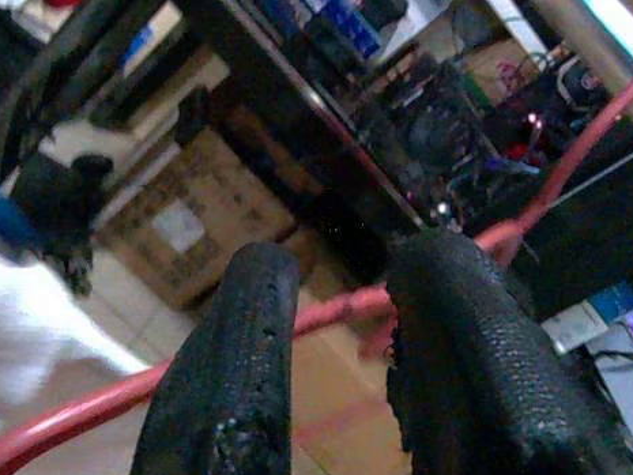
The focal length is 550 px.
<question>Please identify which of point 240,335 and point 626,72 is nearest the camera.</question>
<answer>Point 240,335</answer>
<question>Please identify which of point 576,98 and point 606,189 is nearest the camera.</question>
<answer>Point 606,189</answer>
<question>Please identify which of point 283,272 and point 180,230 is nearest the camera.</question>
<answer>Point 283,272</answer>
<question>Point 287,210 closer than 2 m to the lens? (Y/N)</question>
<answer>Y</answer>
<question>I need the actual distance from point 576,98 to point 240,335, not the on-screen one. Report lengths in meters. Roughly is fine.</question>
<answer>About 1.20 m</answer>
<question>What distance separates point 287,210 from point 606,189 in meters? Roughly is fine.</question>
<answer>About 0.62 m</answer>
